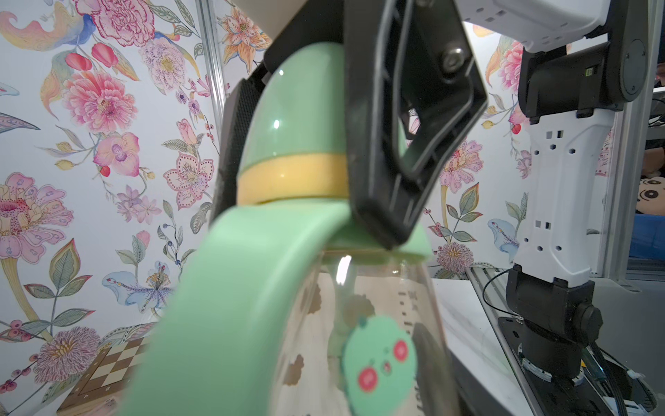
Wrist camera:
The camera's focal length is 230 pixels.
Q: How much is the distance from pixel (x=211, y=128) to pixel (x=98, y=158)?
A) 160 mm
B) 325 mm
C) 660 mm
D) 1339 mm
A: B
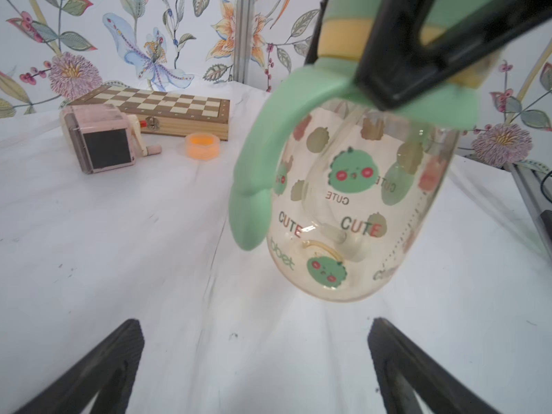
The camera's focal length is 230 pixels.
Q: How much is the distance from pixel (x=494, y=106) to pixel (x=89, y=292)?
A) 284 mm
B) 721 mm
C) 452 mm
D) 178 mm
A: B
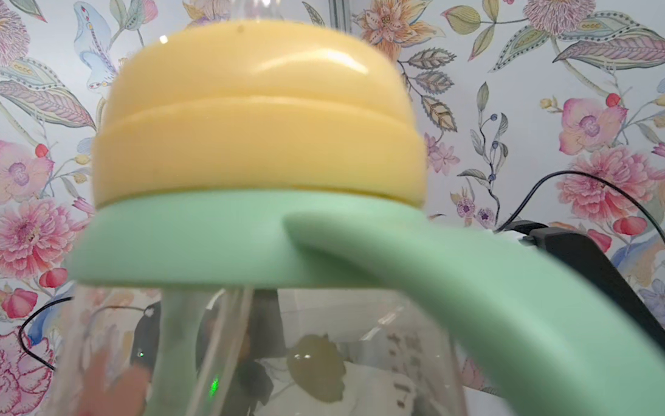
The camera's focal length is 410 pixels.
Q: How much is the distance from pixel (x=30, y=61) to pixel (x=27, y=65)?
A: 8 mm.
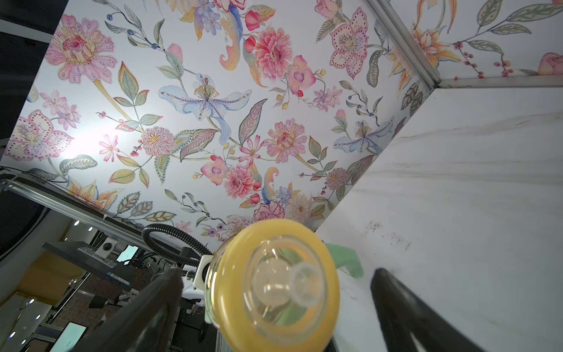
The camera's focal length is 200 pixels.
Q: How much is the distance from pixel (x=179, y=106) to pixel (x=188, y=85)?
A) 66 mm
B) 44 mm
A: A
